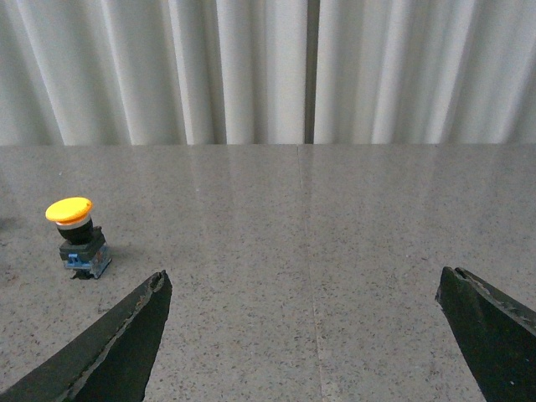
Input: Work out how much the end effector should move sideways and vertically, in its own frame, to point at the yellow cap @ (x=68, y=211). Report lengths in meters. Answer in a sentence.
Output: Go 0.190 m to the left and 0.085 m down.
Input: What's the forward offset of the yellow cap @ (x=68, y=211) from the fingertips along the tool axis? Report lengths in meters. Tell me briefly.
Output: About 0.180 m along the axis.
